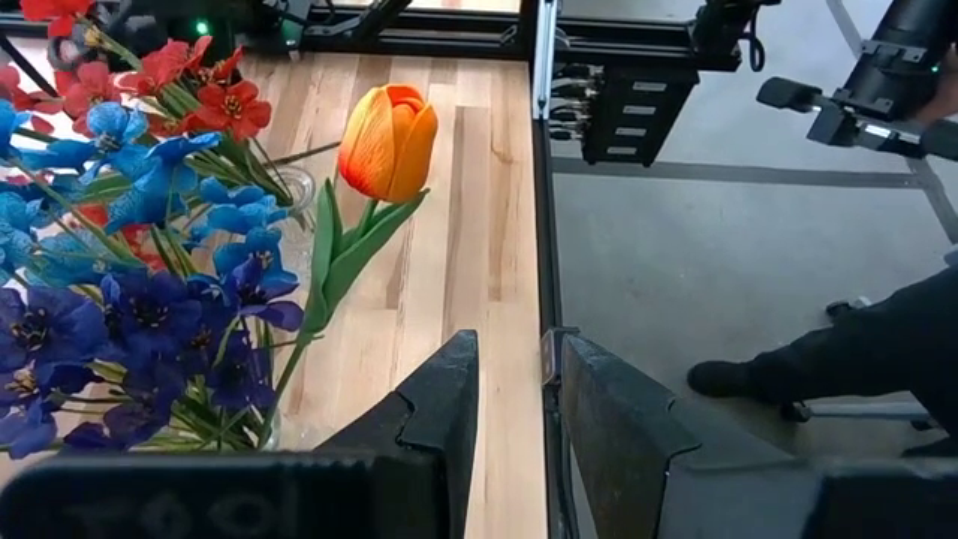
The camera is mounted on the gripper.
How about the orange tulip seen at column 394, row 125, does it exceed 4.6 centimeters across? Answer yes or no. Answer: no
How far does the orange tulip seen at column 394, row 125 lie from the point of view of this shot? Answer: 17.0 centimeters
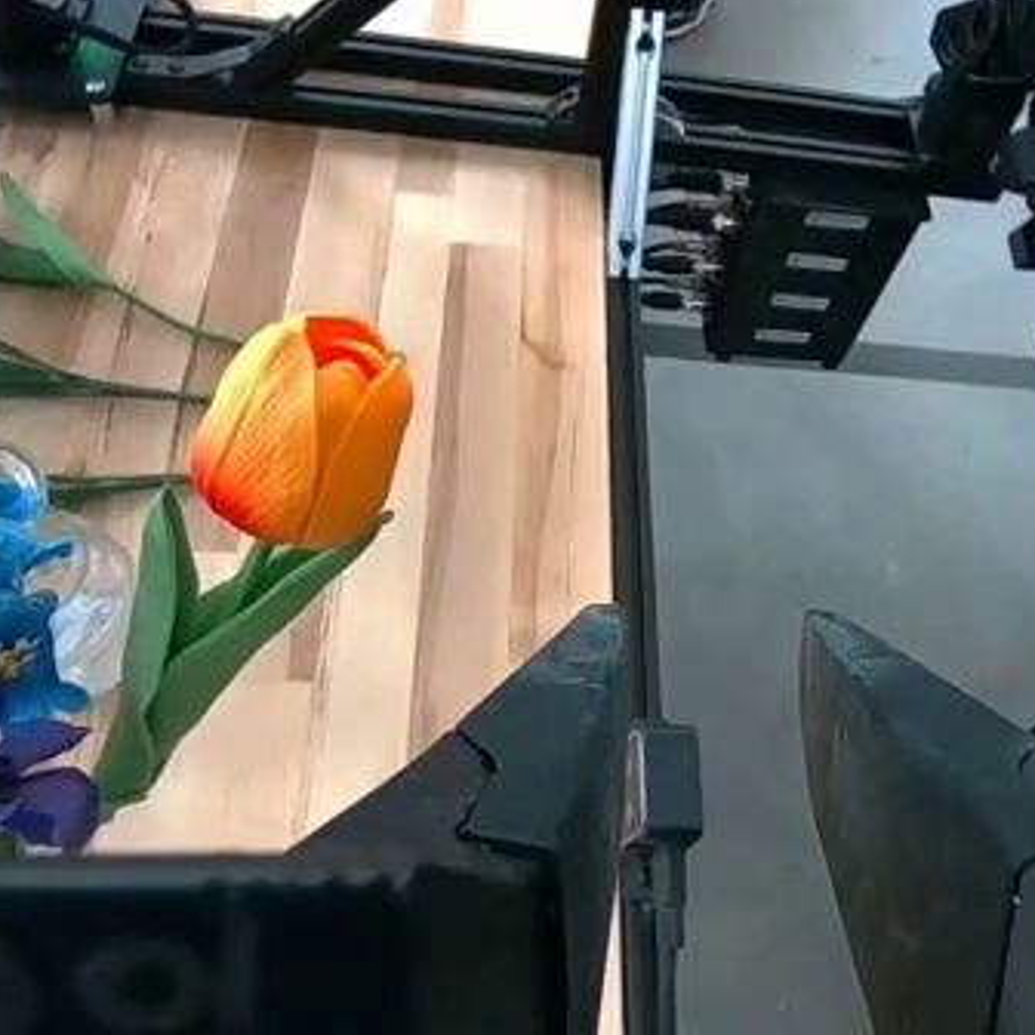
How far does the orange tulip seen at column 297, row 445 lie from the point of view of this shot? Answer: 16.4 centimeters
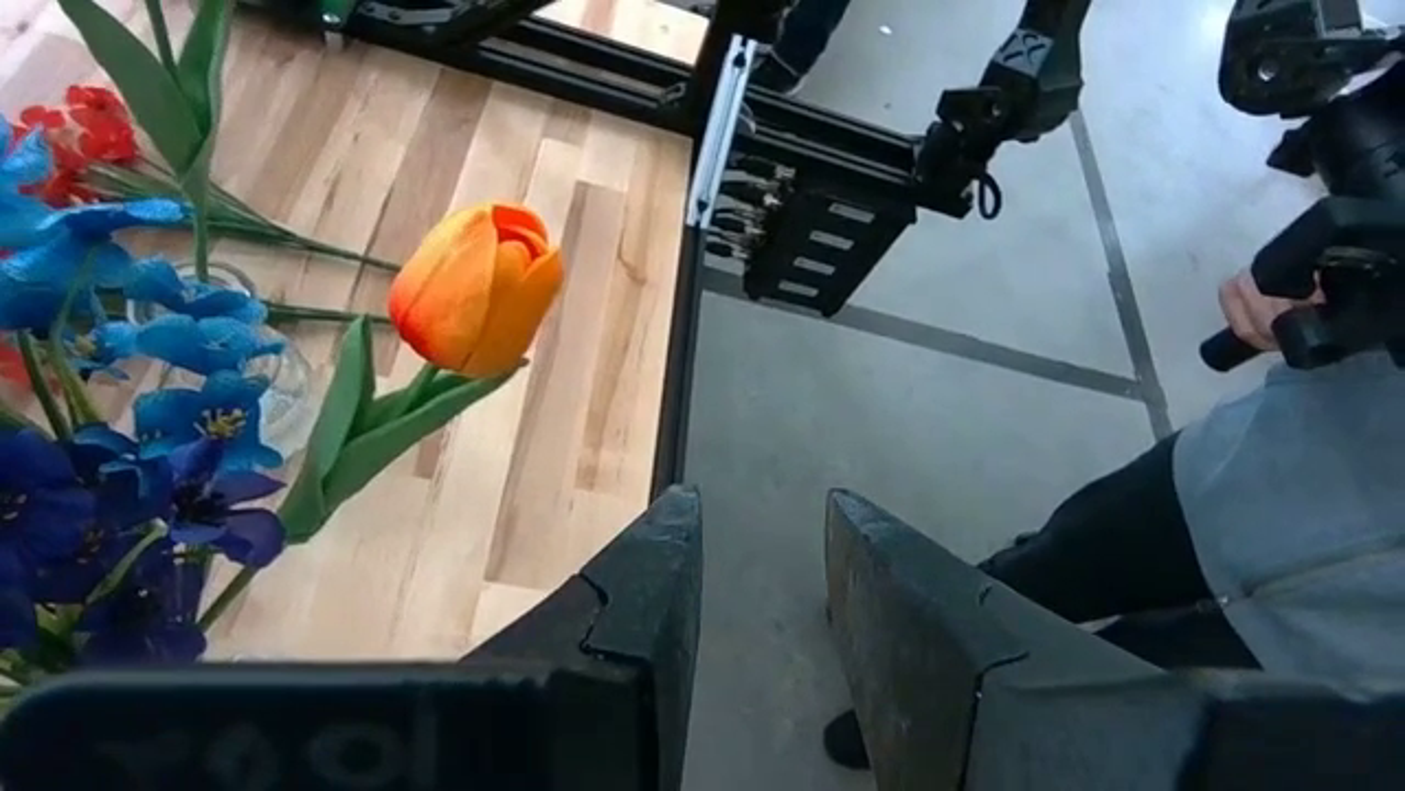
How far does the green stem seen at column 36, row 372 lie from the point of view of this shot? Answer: 17.2 centimeters
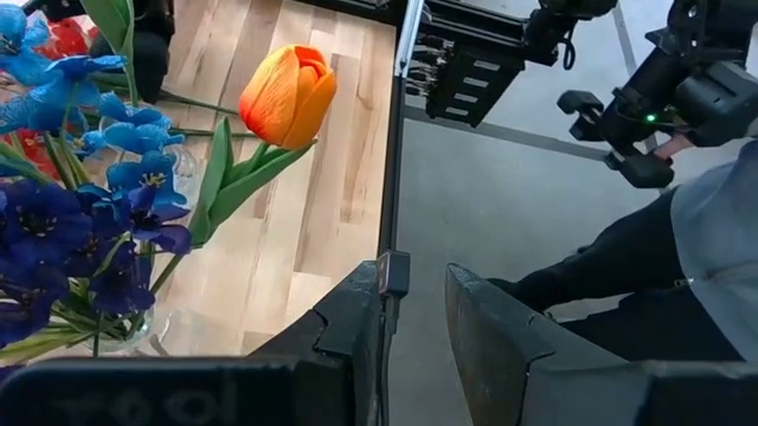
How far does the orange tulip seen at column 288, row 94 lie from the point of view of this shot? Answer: 14.9 centimeters
